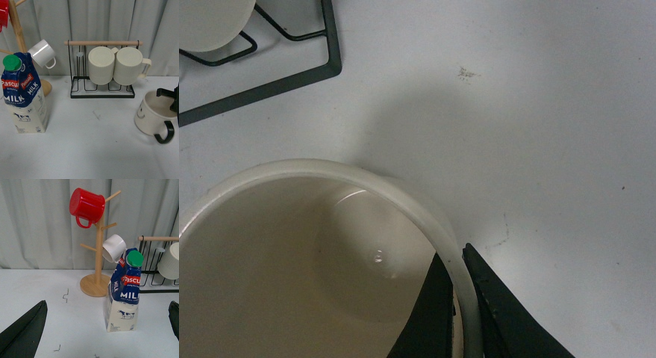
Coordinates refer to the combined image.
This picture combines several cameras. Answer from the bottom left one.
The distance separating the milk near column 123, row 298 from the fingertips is 0.210 metres.
